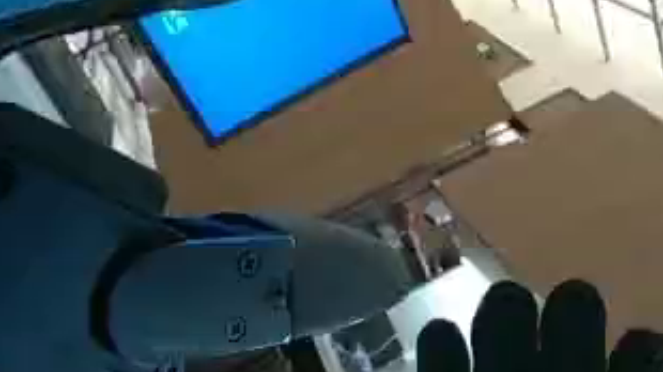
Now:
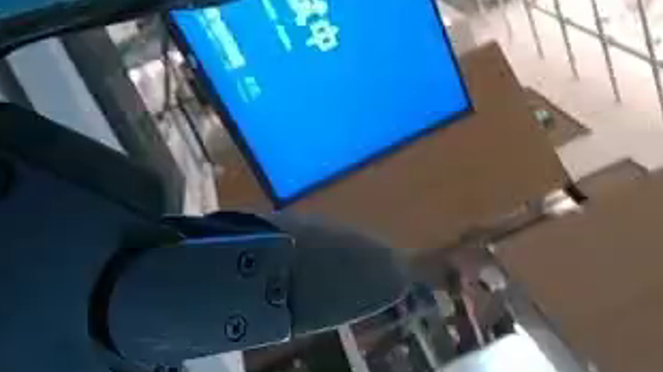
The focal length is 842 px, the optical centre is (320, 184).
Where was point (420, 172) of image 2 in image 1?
[363, 108]
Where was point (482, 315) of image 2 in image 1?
[429, 249]
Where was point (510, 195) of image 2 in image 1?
[453, 131]
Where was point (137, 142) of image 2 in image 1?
[58, 82]
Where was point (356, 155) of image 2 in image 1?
[292, 89]
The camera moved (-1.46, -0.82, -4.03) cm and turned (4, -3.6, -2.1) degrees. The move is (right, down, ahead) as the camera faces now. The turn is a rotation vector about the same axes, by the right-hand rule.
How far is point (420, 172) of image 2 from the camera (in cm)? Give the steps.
In image 1: (363, 108)
Lens distortion: small
Without the rotation = (363, 108) rotated by (-4, 3.6, 2.1) degrees = (418, 169)
Disparity in y = 169 - 172 = -3 px, too small to triangulate
Depth by eye ≈ 355.6 cm
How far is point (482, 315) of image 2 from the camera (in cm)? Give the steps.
In image 1: (429, 249)
Lens distortion: small
Without the rotation = (429, 249) rotated by (-4, 3.6, 2.1) degrees = (481, 315)
Disparity in x = 481 - 482 = -1 px, too small to triangulate
Depth by eye ≈ 370.3 cm
